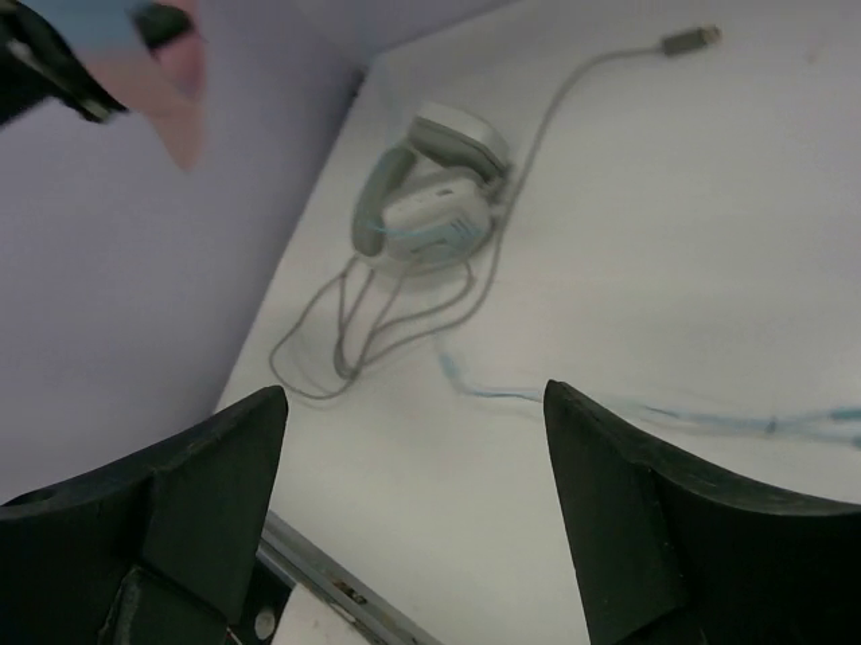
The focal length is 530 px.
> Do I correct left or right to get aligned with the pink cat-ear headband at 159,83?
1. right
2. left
2.
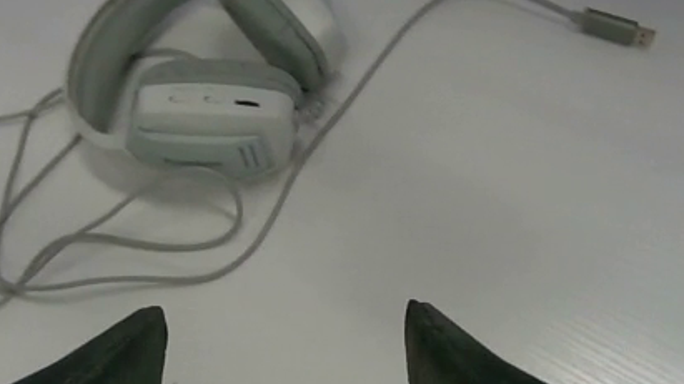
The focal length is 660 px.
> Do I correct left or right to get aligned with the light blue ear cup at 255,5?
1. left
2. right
1.
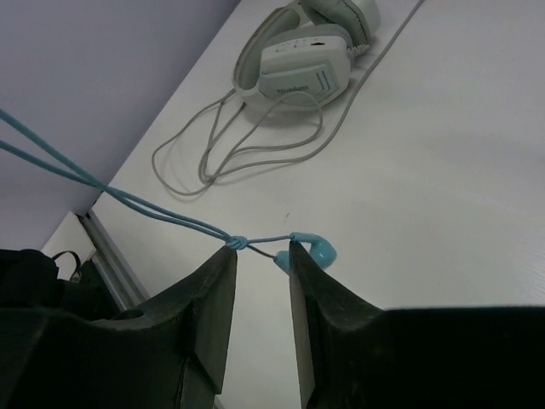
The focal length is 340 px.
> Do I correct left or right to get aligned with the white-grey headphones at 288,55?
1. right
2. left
1.
